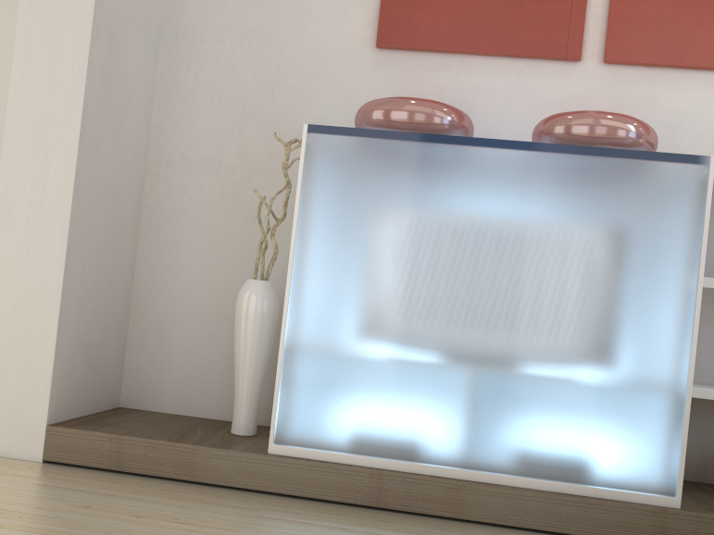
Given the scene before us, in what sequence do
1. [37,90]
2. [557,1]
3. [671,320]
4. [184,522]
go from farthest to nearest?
[557,1] > [37,90] > [671,320] > [184,522]

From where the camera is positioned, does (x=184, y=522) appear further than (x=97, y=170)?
No

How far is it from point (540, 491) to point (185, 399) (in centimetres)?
189

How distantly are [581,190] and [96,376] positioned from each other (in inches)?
94.8

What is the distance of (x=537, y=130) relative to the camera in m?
3.57

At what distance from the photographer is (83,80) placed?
3619 millimetres

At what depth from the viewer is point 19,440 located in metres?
3.57

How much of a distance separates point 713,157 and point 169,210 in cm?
260

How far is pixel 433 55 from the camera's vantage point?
4103mm

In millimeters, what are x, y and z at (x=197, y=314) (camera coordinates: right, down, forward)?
(-813, 240, 4217)

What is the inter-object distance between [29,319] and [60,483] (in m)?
0.76

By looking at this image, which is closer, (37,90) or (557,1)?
(37,90)

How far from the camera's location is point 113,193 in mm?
3966

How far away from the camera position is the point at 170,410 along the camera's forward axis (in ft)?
13.8

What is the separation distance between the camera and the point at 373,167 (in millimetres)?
3425

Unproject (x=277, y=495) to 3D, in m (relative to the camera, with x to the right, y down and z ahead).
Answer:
(-0.33, 0.95, 3.39)

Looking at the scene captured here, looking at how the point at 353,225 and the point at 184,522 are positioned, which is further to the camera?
the point at 353,225

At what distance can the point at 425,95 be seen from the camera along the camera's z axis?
13.4 ft

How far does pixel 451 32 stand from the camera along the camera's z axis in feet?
13.3

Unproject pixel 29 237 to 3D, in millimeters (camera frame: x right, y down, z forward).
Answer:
(-1424, -130, 3616)

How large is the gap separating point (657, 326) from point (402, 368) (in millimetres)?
1028

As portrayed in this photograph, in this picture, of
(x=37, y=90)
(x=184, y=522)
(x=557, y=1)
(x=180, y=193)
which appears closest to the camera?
(x=184, y=522)

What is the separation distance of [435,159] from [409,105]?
29cm
